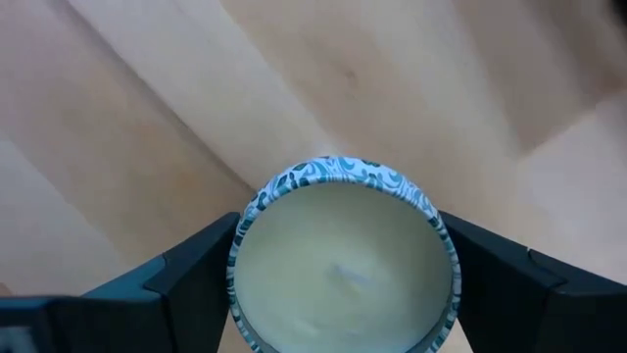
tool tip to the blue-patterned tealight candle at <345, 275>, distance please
around 1.0in
